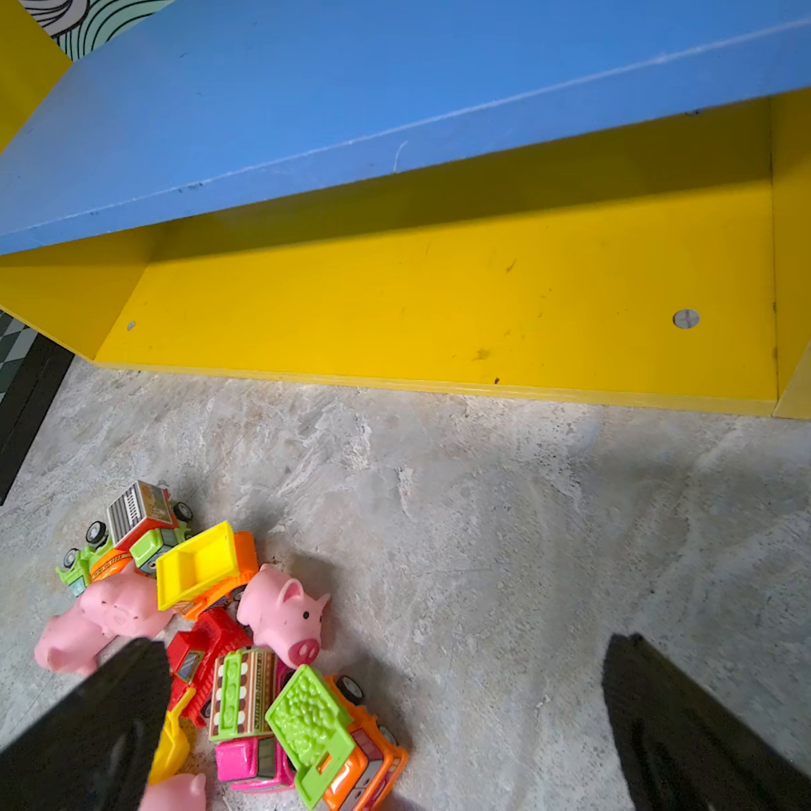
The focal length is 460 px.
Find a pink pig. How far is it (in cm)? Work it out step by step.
Location: (278, 609)
Edge pixels: (242, 596), (320, 636)
Size in the image = √((320 - 242)² + (636 - 596)²) = 88 px
Real size ≈ 4.0 cm
Depth = focal length × real size / size in the image = 460 × 4.0 / 88 = 20.9 cm
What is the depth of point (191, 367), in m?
0.337
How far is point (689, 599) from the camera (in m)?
0.162
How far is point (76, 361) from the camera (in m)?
0.446
